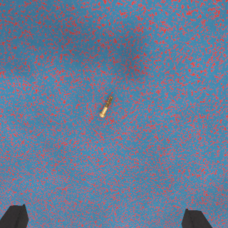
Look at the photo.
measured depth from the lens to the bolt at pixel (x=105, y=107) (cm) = 23.0
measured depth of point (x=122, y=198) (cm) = 29.9
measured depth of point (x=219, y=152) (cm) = 26.2
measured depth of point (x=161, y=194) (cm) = 29.4
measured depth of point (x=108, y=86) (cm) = 22.4
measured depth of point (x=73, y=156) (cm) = 26.7
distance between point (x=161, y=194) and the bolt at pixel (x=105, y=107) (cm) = 13.9
